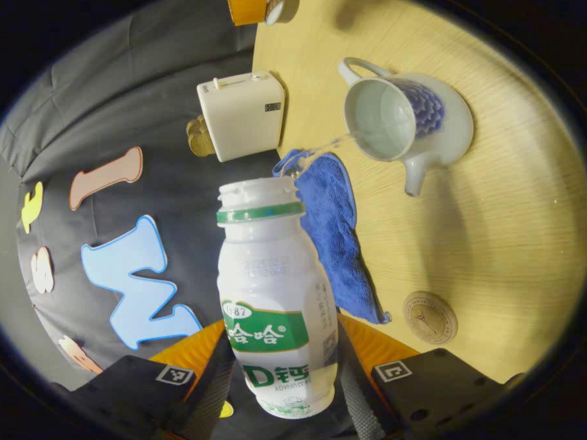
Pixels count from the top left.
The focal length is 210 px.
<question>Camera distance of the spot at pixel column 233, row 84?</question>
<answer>26.0 cm</answer>
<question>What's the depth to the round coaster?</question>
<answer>20.2 cm</answer>
